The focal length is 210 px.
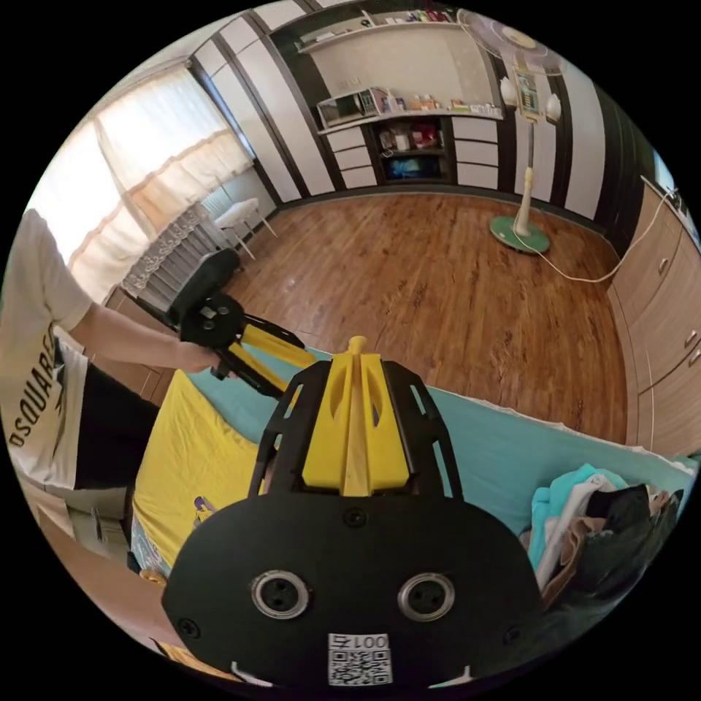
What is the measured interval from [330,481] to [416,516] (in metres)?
0.03

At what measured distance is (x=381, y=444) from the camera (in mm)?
70

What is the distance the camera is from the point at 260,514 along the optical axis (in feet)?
0.14

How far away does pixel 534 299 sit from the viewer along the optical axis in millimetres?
992

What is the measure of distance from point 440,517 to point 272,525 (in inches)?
1.78

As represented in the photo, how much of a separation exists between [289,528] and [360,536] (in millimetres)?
18

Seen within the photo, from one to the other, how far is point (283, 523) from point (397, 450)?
1.73 inches

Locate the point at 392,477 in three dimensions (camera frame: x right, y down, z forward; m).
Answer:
(0.013, 0.038, 0.060)

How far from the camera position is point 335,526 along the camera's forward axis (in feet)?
0.14

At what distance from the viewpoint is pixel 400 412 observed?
0.08m

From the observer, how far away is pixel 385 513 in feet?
0.15

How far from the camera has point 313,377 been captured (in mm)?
97

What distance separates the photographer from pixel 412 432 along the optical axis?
73mm

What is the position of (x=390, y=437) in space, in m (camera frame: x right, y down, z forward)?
(0.014, 0.029, 0.073)

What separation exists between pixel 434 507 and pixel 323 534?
0.03 meters

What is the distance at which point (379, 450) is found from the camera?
0.224 feet

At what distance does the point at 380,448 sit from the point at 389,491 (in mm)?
16

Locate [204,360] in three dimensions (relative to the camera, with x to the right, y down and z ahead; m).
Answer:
(-0.159, 0.001, 0.189)
